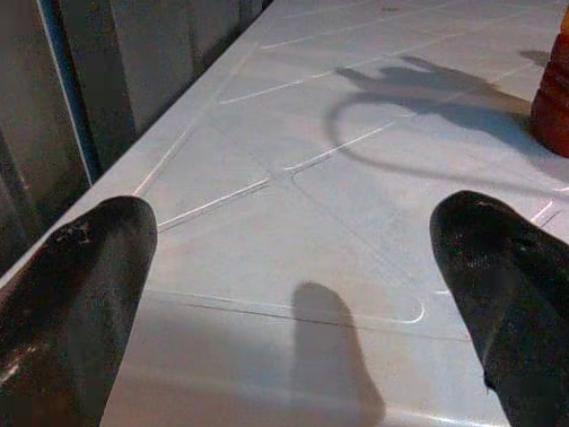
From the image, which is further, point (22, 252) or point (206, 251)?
point (22, 252)

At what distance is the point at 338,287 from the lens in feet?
0.584

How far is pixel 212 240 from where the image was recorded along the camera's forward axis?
20.0 centimetres

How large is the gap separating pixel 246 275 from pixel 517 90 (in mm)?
288

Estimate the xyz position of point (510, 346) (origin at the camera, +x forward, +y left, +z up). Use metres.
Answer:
(0.077, -0.037, -0.022)

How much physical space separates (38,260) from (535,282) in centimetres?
7.7

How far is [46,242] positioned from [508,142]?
274 mm

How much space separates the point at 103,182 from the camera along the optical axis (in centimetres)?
23.9

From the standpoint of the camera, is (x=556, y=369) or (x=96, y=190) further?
(x=96, y=190)

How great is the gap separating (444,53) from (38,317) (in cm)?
45.8

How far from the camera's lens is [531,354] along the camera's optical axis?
0.238 ft

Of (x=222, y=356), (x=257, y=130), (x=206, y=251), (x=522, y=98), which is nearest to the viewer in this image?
(x=222, y=356)

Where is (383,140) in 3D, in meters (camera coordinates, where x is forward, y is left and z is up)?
(0.283, -0.060, 0.045)

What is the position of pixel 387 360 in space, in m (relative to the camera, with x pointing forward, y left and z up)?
(0.152, -0.033, -0.047)

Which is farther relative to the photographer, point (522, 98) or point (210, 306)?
point (522, 98)

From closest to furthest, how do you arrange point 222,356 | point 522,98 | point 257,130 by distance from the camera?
1. point 222,356
2. point 257,130
3. point 522,98

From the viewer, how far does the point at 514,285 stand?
0.251 feet

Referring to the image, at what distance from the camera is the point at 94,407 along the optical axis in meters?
0.072

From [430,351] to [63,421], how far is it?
121mm

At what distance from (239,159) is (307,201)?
56mm

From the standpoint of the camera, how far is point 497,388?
81 millimetres

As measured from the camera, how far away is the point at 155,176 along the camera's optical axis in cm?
24.4

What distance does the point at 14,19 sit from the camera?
215mm
